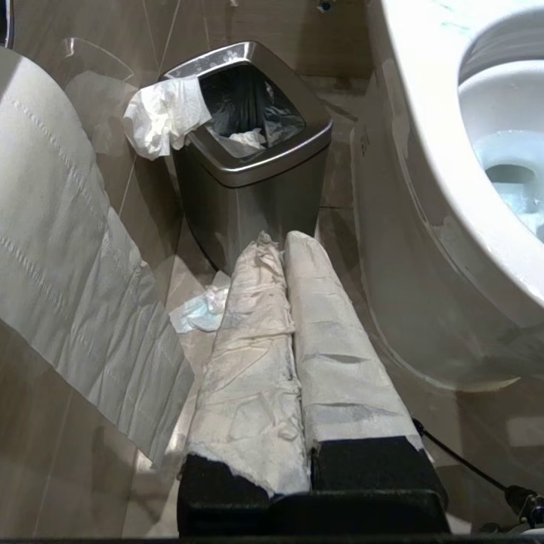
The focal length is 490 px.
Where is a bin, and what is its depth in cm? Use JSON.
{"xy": [248, 186], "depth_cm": 63.4}
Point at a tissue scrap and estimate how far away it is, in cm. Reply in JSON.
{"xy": [168, 112], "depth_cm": 64.5}
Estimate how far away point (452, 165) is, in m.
0.432
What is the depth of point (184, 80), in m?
0.649
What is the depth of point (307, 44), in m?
1.056
